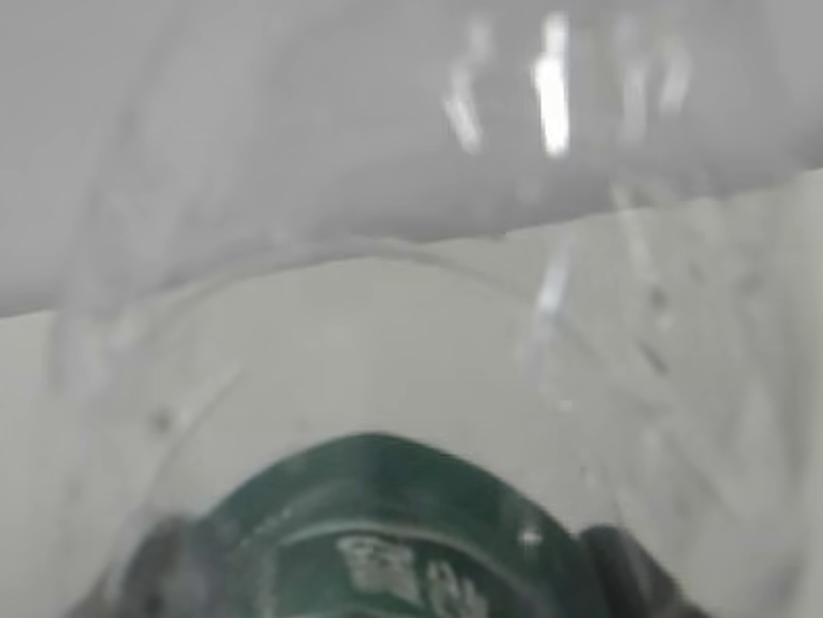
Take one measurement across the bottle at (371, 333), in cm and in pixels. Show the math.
True size: about 21.1 cm
Opposite edges: (54, 333), (803, 333)
Size in pixels = 803 - 54 = 749 px
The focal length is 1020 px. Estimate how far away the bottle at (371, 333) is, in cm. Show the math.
Distance = focal length * true size / size in pixels = 1020 * 21.1 / 749 = 28.7 cm
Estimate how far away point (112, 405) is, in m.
0.247
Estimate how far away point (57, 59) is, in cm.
25.9
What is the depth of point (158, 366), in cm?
26.3
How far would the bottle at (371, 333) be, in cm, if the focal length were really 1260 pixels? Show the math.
Distance = focal length * true size / size in pixels = 1260 * 21.1 / 749 = 35.5 cm
